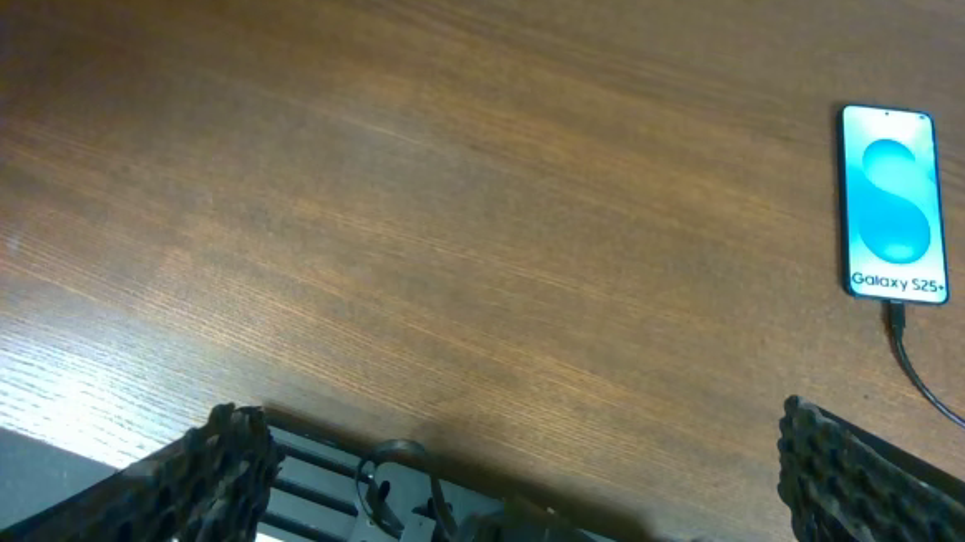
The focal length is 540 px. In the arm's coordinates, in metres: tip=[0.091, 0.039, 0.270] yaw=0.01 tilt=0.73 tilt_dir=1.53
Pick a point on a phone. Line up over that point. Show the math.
Phone: pixel (894, 204)
Where the gripper would land: (508, 403)
Offset right in the picture ≈ 0.294 m
Offset up in the picture ≈ 0.150 m
Picture right, in the arm's axes = (cos(yaw), sin(yaw)) = (cos(0.01), sin(0.01)) = (1.000, 0.010)
Picture up, in the arm's axes = (-sin(yaw), cos(yaw)) = (-0.010, 1.000)
Move = offset right × picture right + offset up × picture up = 0.294 × (1.000, 0.010) + 0.150 × (-0.010, 1.000) = (0.292, 0.153) m
New position = tip + move = (0.091, 0.039) + (0.292, 0.153) = (0.383, 0.192) m
Length of the move = √(0.292² + 0.153²) = 0.330 m
Lined up before the move (within 0.02 m)? 0.330 ≥ 0.02, so no
